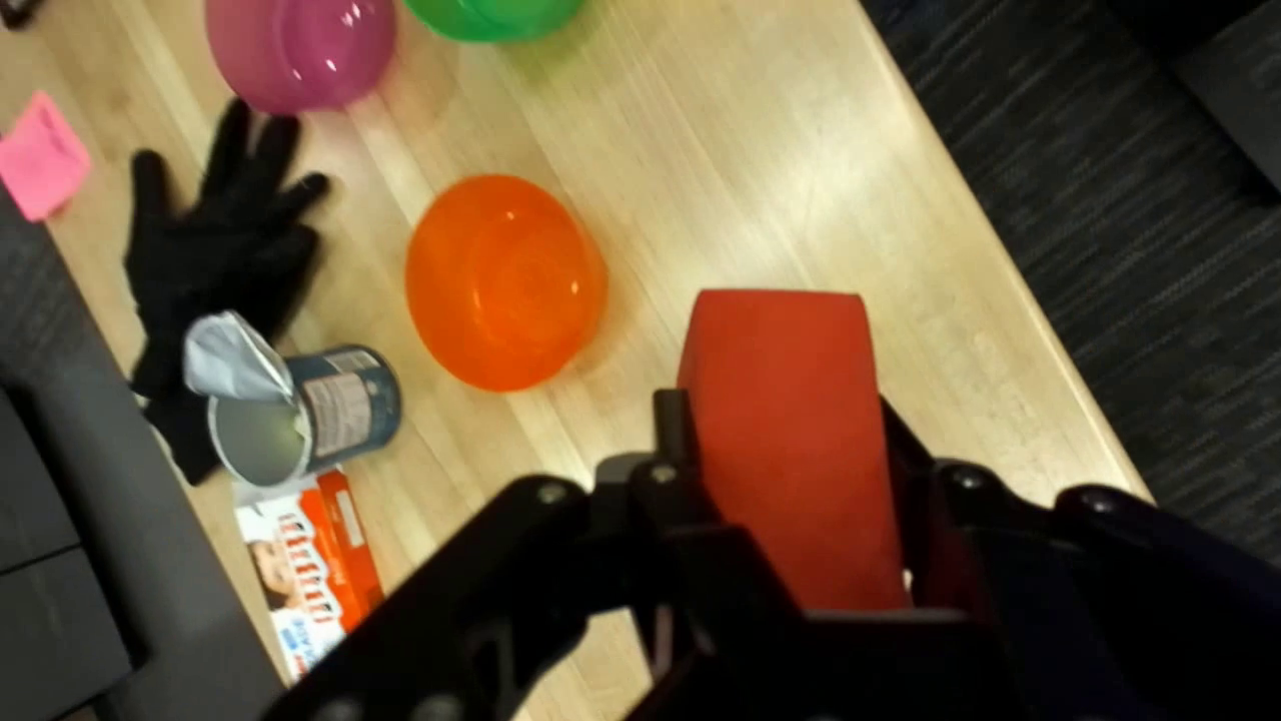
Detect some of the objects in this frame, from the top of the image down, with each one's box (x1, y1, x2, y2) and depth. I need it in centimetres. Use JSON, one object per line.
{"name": "pink bowl", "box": [206, 0, 395, 114], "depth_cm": 49.1}
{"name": "pink sticky note", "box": [0, 92, 91, 222], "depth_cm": 60.1}
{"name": "black glove", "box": [124, 100, 328, 484], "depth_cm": 51.1}
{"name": "orange bowl", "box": [405, 175, 607, 392], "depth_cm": 46.6}
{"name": "open tin can", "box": [208, 345, 401, 486], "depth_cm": 45.6}
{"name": "kinder chocolate box", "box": [235, 471, 383, 681], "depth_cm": 51.9}

